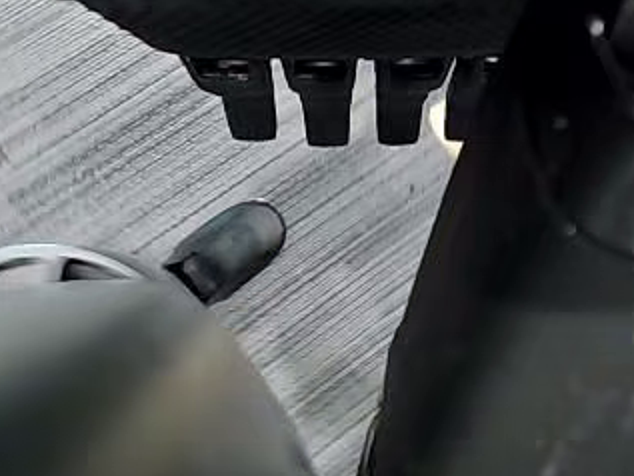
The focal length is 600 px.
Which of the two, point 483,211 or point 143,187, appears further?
point 143,187

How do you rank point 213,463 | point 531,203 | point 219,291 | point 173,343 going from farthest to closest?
point 219,291
point 173,343
point 213,463
point 531,203

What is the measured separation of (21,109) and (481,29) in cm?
60.7

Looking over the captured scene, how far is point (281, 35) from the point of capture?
8.2 cm

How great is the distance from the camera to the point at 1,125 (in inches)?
23.44

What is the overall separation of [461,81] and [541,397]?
8.4cm

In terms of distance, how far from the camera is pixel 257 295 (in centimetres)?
62.1

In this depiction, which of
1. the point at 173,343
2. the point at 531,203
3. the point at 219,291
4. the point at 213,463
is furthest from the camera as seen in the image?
the point at 219,291

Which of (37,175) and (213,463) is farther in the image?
(37,175)

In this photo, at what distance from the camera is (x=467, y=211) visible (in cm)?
6.3

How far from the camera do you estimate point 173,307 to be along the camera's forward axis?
0.549 ft

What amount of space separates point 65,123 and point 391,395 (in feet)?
1.939

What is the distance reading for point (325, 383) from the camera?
0.630m

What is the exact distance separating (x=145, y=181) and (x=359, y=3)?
56.8 cm

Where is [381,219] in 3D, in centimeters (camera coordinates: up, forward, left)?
(2.0, 62.8, -6.8)

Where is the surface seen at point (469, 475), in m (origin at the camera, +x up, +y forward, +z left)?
(-0.027, 0.067, -0.017)

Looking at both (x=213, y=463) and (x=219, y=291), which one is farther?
(x=219, y=291)

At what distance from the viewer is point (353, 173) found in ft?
2.048

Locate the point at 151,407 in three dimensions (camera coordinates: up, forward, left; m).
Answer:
(-0.031, 0.115, 0.030)

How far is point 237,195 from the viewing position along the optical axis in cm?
61.5

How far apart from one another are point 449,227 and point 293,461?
0.081m

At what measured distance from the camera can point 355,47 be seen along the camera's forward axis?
8.3cm
